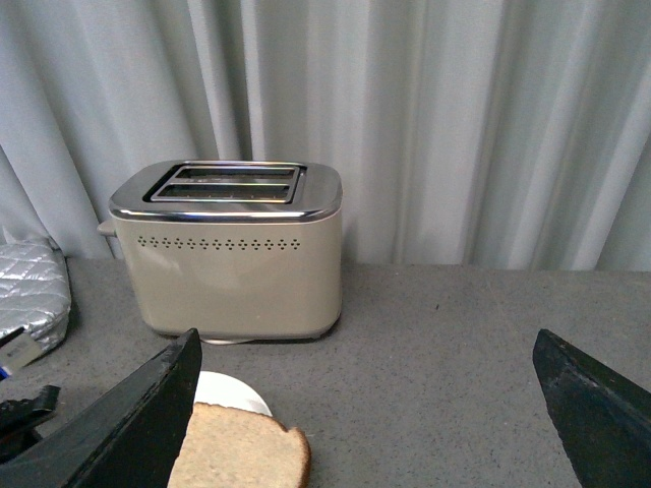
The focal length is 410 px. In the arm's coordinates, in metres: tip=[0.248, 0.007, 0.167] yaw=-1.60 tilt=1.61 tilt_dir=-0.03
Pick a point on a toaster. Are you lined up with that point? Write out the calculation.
Toaster: pixel (231, 243)
Spot straight below the gripper: below the image
Gap right in the image ≈ -0.110 m
Gap up in the image ≈ 0.291 m
Image right, in the arm's axes = (cos(yaw), sin(yaw)) = (cos(-1.60), sin(-1.60)) = (-0.029, -1.000)
Image up, in the arm's axes = (-sin(yaw), cos(yaw)) = (1.000, -0.029)
Move = gap right · image right + gap up · image up = -0.110 · (-0.029, -1.000) + 0.291 · (1.000, -0.029) = (0.294, 0.102) m
Target = tip + move = (0.248, 0.007) + (0.294, 0.102) = (0.542, 0.109) m
Distance to move = √(0.294² + 0.102²) = 0.311 m
Lined up (within 0.02 m)? 0.311 ≥ 0.02, so no
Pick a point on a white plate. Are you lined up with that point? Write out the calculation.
White plate: pixel (218, 388)
Spot straight below the gripper: below the image
Gap right in the image ≈ -0.129 m
Gap up in the image ≈ 0.228 m
Image right, in the arm's axes = (cos(yaw), sin(yaw)) = (cos(-1.60), sin(-1.60)) = (-0.029, -1.000)
Image up, in the arm's axes = (-sin(yaw), cos(yaw)) = (1.000, -0.029)
Move = gap right · image right + gap up · image up = -0.129 · (-0.029, -1.000) + 0.228 · (1.000, -0.029) = (0.232, 0.122) m
Target = tip + move = (0.248, 0.007) + (0.232, 0.122) = (0.480, 0.129) m
Distance to move = √(0.232² + 0.122²) = 0.262 m
Lined up (within 0.02 m)? 0.262 ≥ 0.02, so no
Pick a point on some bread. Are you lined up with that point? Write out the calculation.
Bread: pixel (236, 447)
Spot straight below the gripper: below the image
Gap right in the image ≈ -0.090 m
Gap up in the image ≈ 0.144 m
Image right, in the arm's axes = (cos(yaw), sin(yaw)) = (cos(-1.60), sin(-1.60)) = (-0.029, -1.000)
Image up, in the arm's axes = (-sin(yaw), cos(yaw)) = (1.000, -0.029)
Move = gap right · image right + gap up · image up = -0.090 · (-0.029, -1.000) + 0.144 · (1.000, -0.029) = (0.147, 0.086) m
Target = tip + move = (0.248, 0.007) + (0.147, 0.086) = (0.395, 0.093) m
Distance to move = √(0.147² + 0.086²) = 0.170 m
Lined up (within 0.02 m)? 0.170 ≥ 0.02, so no
